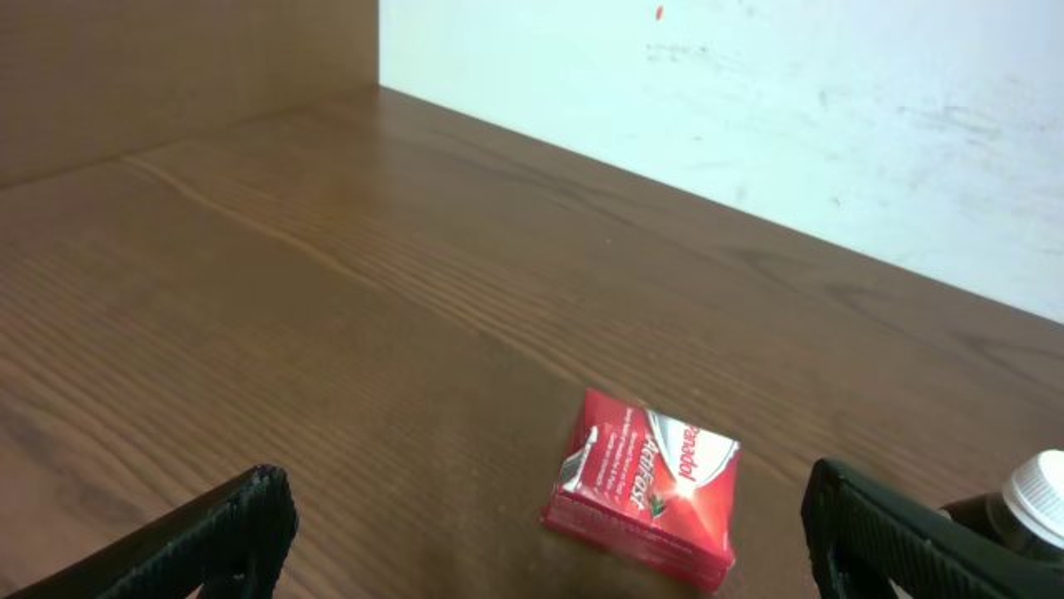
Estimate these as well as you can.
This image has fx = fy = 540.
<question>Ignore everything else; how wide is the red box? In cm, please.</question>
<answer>7.8 centimetres</answer>
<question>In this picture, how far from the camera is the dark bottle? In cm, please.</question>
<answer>19.4 centimetres</answer>
